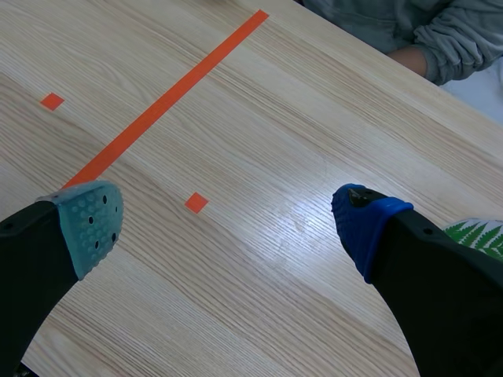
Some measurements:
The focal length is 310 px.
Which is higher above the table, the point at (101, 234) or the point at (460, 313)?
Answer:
The point at (460, 313).
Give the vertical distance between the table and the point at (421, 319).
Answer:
0.261 metres.
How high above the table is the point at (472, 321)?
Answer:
0.277 metres.
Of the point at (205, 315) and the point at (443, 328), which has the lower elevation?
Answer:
The point at (205, 315).
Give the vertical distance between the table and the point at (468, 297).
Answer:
0.278 metres.
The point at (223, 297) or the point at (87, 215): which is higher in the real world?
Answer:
The point at (87, 215).
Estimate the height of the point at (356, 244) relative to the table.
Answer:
0.241 metres.
